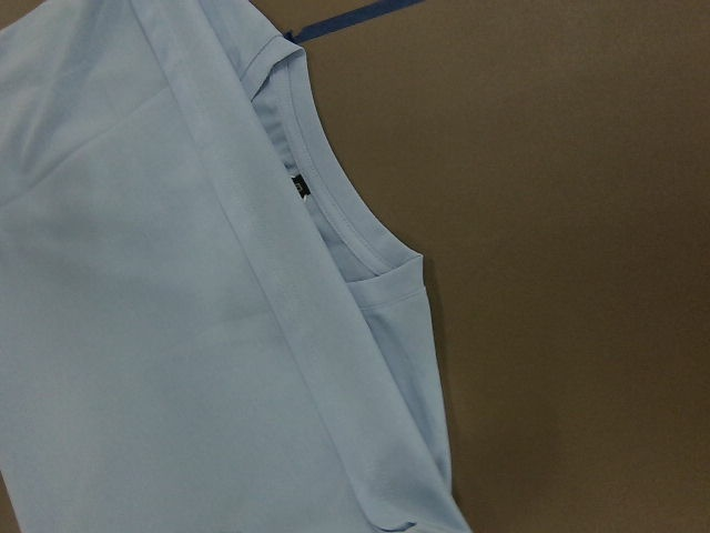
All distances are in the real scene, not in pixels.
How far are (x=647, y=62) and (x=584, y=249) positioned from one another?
0.11m

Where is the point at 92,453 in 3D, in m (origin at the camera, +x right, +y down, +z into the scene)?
(-0.185, 0.132, 0.359)

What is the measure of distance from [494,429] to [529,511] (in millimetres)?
45

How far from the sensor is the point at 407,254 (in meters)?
0.30

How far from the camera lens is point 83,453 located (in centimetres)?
36.1

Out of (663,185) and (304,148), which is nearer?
(663,185)

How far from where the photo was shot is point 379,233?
1.018ft

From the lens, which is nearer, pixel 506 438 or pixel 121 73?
pixel 506 438

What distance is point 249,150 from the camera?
340 mm

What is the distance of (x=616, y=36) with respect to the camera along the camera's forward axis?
28.0cm

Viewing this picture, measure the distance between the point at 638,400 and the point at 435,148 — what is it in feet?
0.57

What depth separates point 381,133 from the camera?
31.7 cm

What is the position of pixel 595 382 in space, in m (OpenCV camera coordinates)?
(0.125, 0.062, 0.269)

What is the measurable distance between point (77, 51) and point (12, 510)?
0.35 meters

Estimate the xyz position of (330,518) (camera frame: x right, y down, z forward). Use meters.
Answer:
(-0.016, 0.150, 0.305)

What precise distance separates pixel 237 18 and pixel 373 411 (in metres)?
0.28

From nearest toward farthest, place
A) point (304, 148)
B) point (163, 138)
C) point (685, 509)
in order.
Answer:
point (685, 509), point (304, 148), point (163, 138)

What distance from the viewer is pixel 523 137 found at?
291mm

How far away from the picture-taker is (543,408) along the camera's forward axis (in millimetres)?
276

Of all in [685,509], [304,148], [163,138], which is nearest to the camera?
[685,509]

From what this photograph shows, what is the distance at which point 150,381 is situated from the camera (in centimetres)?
34.9

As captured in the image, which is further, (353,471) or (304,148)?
(304,148)

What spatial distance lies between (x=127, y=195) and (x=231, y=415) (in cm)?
17.3
